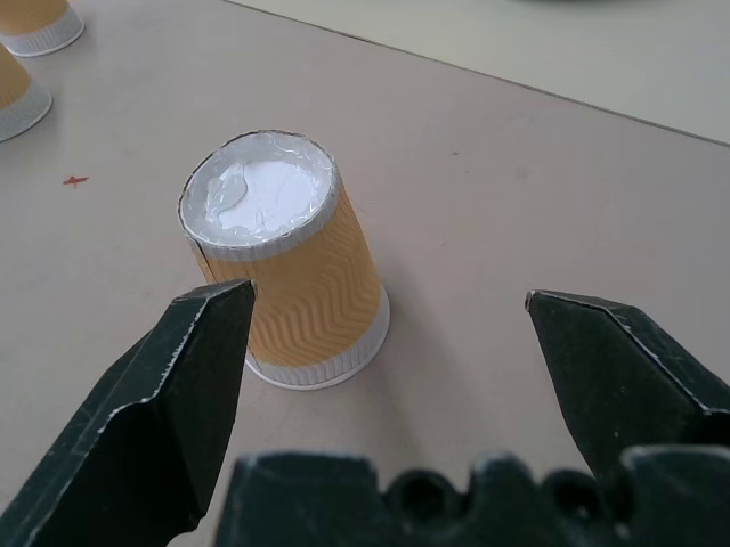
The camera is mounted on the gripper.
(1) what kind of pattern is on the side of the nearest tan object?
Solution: it has a wavy, ridged pattern.
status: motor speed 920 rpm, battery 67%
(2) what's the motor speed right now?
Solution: 920 rpm
(3) Kindly provide the distance between pixel column 448, row 189 and the point near column 285, row 268. In inches, please.
Solution: 5.6 in
(4) Which has the larger depth value, the point near column 285, row 268 or pixel column 448, row 189?
Solution: Pixel column 448, row 189
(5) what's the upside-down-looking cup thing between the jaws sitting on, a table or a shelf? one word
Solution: table
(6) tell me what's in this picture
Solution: a dark gripper is open over a pale tabletop, with a tan and white cup-shaped object near its left jaw and parts of two similar ones in the top left corner.
